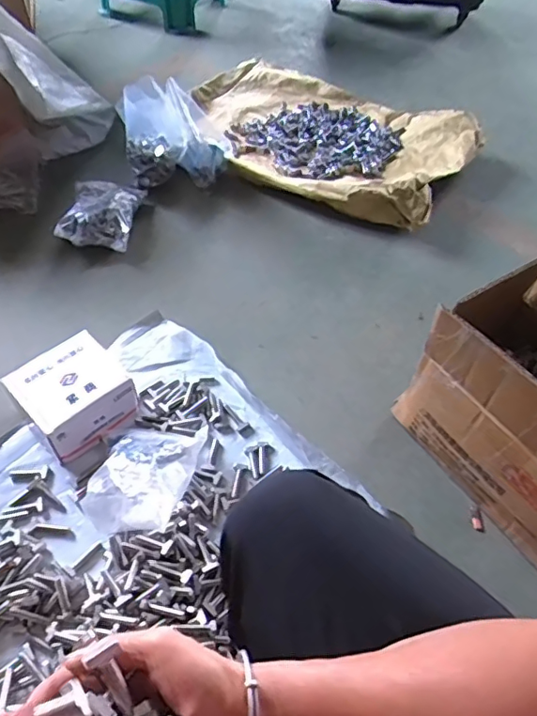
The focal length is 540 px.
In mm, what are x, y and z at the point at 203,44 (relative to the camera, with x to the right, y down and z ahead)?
(-209, -1003, 1715)

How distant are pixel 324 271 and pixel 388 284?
0.146 meters

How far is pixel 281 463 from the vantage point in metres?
0.818

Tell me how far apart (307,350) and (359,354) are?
93 mm

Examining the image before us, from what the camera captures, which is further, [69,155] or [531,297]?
[69,155]

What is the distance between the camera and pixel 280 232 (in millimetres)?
1176

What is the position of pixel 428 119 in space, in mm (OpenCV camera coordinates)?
(396, -588, 1323)

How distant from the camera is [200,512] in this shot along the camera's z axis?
740mm

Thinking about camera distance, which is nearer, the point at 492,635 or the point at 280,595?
the point at 492,635

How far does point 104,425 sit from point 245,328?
12.68 inches

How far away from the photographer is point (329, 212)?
3.952 feet

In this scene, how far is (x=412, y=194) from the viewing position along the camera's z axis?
3.660 feet

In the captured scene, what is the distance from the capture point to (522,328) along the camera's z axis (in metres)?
0.858

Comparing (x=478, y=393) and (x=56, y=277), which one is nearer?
(x=478, y=393)

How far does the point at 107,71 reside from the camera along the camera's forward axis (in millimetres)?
1727

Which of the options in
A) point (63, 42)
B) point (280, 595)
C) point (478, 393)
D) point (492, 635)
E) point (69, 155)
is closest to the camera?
point (492, 635)

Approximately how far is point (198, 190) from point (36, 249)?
1.235 ft

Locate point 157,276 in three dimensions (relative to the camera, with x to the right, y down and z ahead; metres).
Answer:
(-0.224, -0.164, 1.079)

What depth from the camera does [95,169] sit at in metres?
1.382

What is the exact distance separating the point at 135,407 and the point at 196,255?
1.308 feet

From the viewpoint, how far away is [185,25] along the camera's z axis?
70.66 inches

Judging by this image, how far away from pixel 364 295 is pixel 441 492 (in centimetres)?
40.4

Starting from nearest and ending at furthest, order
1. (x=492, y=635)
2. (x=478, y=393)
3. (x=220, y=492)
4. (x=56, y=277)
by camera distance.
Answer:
(x=492, y=635), (x=478, y=393), (x=220, y=492), (x=56, y=277)
